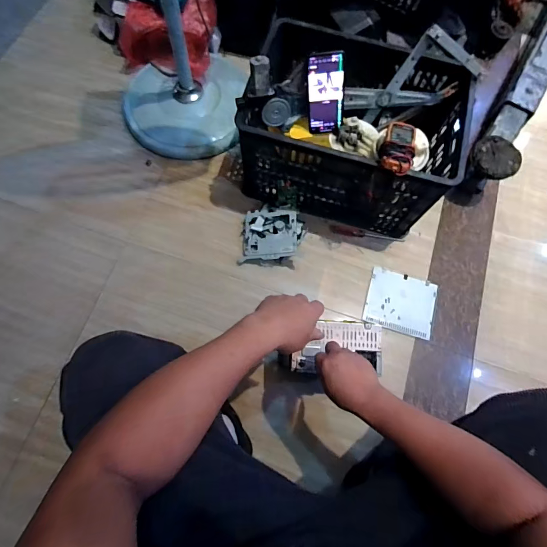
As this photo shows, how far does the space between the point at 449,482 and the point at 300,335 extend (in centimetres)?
23.9

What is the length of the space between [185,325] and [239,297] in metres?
0.15

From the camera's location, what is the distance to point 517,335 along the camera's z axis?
929 mm

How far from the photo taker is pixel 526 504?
362 mm

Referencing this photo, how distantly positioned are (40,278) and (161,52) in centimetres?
79.4

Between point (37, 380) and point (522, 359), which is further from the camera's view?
point (522, 359)

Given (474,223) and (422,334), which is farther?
(474,223)

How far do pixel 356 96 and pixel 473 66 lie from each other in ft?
0.87

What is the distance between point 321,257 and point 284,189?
0.21 metres

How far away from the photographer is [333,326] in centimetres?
70.2

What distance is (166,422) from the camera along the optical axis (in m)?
0.35

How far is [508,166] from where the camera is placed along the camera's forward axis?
0.91 metres

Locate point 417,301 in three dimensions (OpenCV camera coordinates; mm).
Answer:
(381, 75, 933)

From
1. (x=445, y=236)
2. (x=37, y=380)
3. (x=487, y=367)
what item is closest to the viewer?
(x=37, y=380)

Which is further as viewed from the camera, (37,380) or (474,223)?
(474,223)

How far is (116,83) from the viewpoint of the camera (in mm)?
1397

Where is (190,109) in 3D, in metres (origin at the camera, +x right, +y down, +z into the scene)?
(-0.253, -0.500, 1.070)

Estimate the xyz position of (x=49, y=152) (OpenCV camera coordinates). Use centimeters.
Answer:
(-70.5, -38.1, 110.5)

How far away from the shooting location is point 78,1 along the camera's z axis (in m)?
1.34

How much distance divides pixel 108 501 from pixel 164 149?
0.94m

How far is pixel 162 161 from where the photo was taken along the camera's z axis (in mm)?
1025

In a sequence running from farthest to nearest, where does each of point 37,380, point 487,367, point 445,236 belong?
1. point 445,236
2. point 487,367
3. point 37,380

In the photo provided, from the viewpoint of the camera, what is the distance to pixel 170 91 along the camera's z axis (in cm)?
108.6
